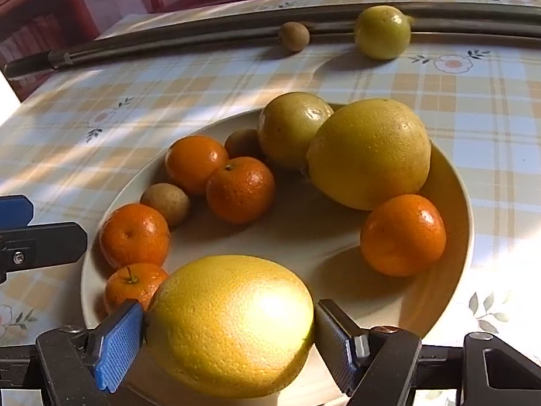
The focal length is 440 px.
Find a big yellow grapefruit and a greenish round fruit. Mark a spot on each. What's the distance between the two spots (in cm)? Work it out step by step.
Big yellow grapefruit: pixel (230, 325), depth ≈ 12.1 cm
Greenish round fruit: pixel (293, 131), depth ≈ 22.9 cm
Offset in the image plane ≈ 8.1 cm
Depth offset = 22.9 − 12.1 = 10.8 cm
Distance = √(offset in the image plane² + depth offset²) = √(8.1² + 10.8²) = 13.5 cm
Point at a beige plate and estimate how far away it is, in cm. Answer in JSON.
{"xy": [449, 175], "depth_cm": 19.1}
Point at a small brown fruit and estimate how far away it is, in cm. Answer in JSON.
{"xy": [295, 35], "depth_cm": 36.8}
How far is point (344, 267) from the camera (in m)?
0.201
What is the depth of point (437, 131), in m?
0.253
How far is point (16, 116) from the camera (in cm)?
50.2
